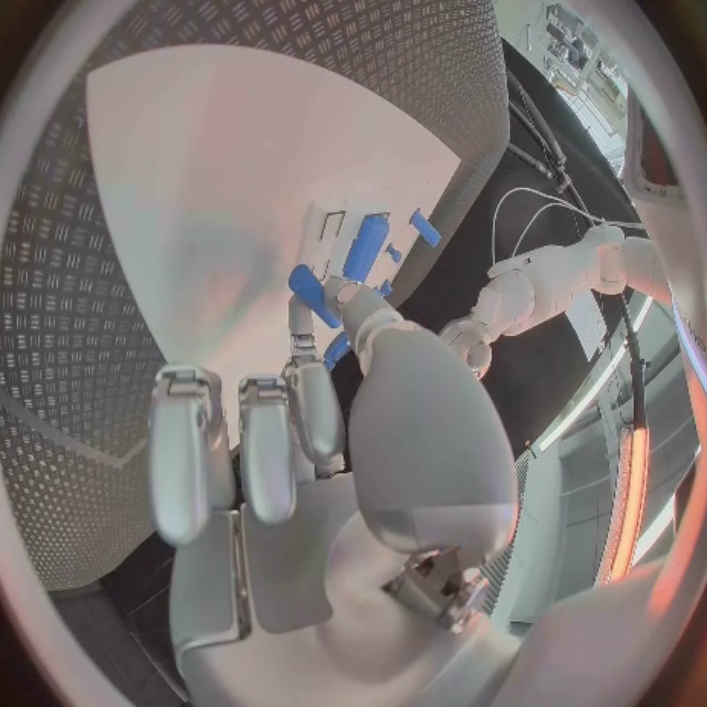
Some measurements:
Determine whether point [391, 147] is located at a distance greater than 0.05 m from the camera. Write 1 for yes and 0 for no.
1

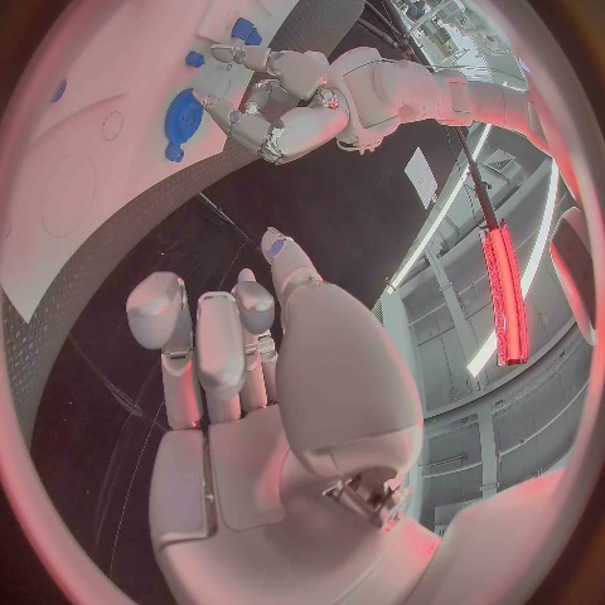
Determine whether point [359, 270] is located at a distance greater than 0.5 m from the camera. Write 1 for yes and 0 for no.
1

